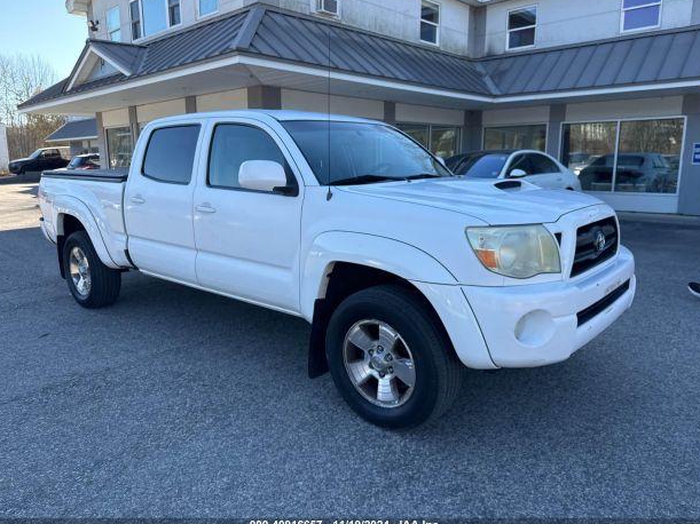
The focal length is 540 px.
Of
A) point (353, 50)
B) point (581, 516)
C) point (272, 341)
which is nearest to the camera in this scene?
point (581, 516)

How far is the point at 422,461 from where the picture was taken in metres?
2.98

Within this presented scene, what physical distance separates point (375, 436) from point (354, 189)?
5.06 ft

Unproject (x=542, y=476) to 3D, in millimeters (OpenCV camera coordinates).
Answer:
(1011, 1129, 2825)

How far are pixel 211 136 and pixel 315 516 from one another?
302 centimetres

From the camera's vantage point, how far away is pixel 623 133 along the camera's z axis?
14.7 m

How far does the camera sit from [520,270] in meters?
2.87

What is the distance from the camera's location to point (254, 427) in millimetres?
3328

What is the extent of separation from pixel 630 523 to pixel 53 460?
299cm

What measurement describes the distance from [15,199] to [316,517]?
72.8 ft

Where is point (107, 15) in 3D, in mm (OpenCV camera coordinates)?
(-8440, -8578, 18561)

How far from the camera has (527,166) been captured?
10.6 metres

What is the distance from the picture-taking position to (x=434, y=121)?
54.5 feet

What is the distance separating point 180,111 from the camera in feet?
49.3

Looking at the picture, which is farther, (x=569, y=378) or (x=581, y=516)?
(x=569, y=378)

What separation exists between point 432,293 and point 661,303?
429cm

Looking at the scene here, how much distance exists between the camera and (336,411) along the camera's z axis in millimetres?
3536

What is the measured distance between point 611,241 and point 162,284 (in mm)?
5362

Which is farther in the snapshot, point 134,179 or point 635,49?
point 635,49

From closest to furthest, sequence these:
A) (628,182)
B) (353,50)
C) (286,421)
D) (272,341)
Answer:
(286,421) < (272,341) < (353,50) < (628,182)

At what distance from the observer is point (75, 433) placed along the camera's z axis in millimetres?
3282

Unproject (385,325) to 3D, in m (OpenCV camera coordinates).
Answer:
(0.21, 0.38, 3.17)

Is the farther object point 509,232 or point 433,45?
point 433,45
